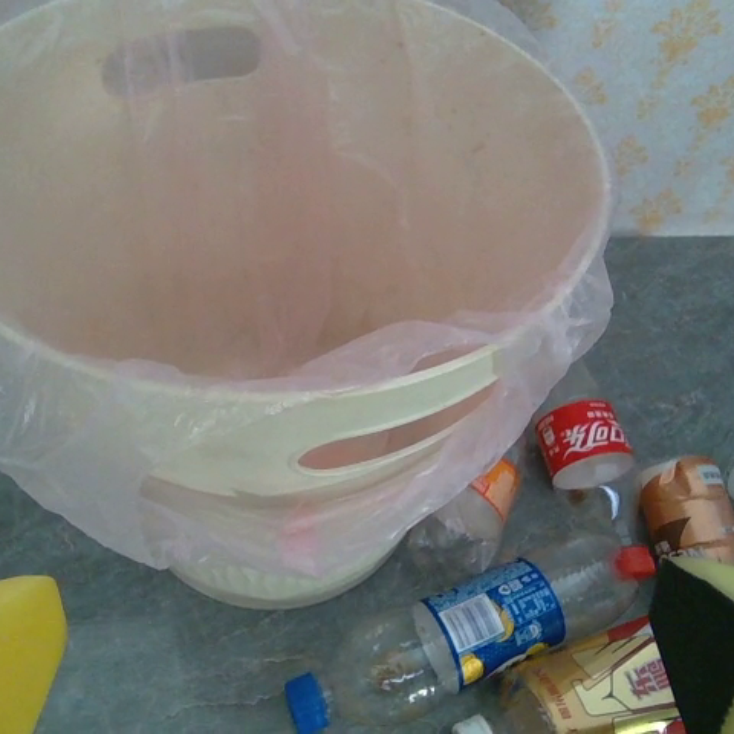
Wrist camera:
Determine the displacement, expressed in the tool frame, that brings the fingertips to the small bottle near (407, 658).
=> right 32 mm, down 236 mm and forward 175 mm
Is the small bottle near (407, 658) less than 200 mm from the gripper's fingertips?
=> nope
